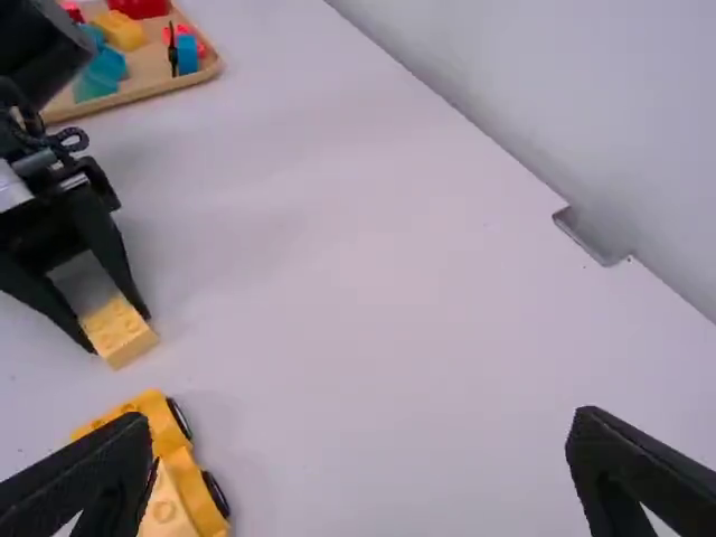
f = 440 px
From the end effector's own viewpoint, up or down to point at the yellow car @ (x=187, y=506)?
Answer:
down
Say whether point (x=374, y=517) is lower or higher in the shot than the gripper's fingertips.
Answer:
lower
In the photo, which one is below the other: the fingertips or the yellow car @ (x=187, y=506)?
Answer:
the yellow car @ (x=187, y=506)
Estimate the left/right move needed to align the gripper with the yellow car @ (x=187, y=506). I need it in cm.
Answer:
left by 8.2 cm
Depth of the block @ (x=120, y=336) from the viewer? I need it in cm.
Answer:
27.3 cm
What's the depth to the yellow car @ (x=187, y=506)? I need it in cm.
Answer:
20.5 cm
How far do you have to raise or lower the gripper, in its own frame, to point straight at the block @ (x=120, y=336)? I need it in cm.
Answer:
down by 8.2 cm
